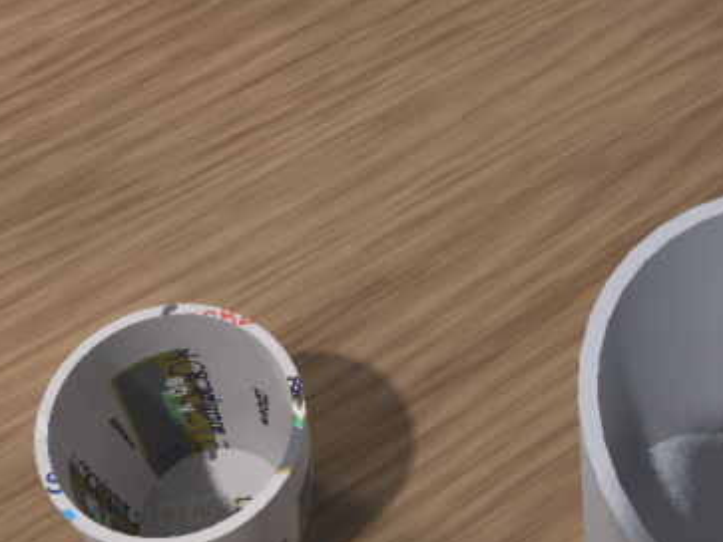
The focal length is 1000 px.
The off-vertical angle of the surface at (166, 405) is 5°.
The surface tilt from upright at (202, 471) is 90°.
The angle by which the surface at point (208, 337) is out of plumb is 1°.
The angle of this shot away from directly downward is 33°.
